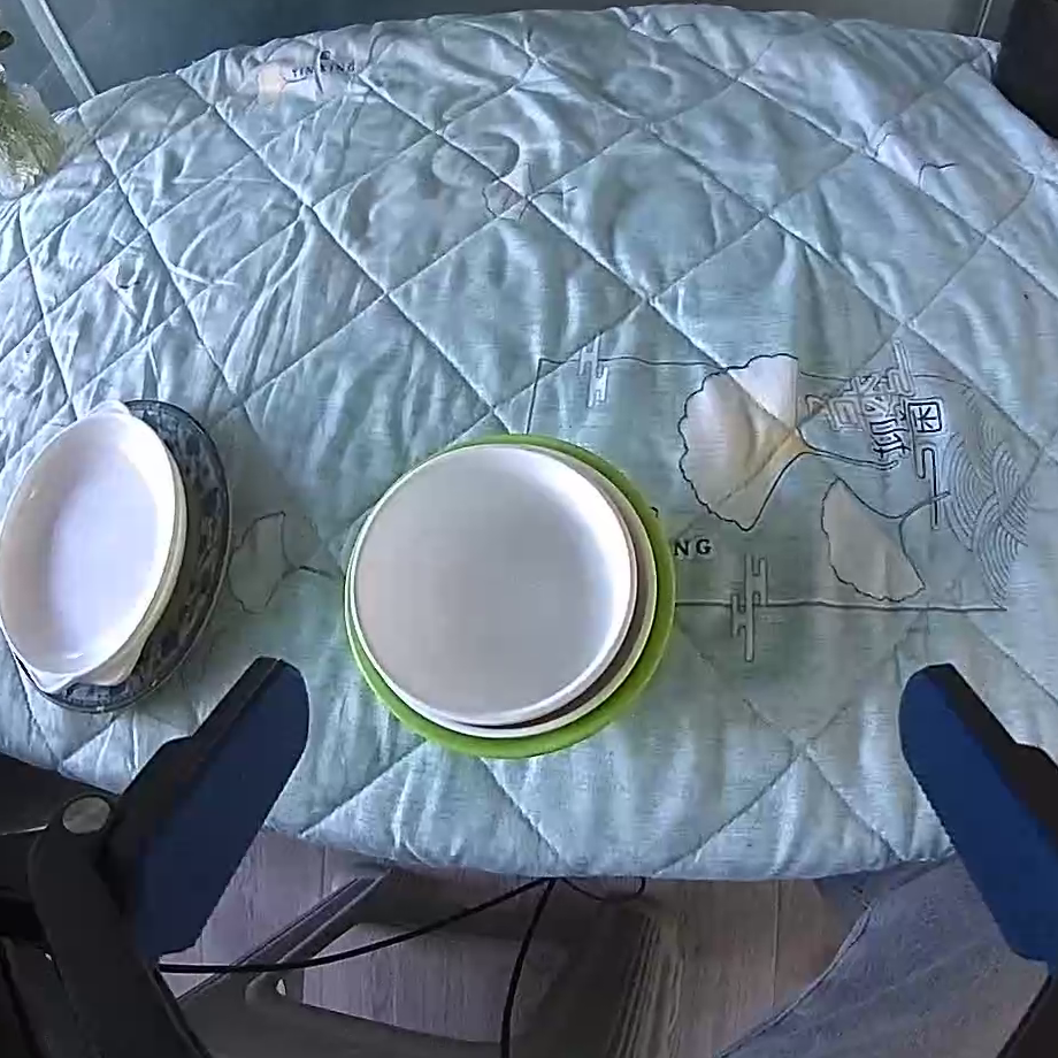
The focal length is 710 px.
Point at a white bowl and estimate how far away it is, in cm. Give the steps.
Location: (490, 575)
Edge pixels: (378, 668), (610, 498)
Apparent span = √((610 − 378)² + (668 − 498)²) = 288 px
Real span ≈ 10.4 cm
Distance = focal length × real span ÷ apparent span = 710 × 10.4 ÷ 288 = 25.6 cm
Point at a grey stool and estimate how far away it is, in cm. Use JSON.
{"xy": [605, 1048], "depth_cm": 32.1}
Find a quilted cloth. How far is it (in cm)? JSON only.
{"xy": [898, 352], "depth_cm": 35.2}
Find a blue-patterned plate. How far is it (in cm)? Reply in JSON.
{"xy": [183, 622], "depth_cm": 29.7}
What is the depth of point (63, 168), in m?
0.487
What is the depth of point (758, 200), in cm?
40.3
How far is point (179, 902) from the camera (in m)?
0.061
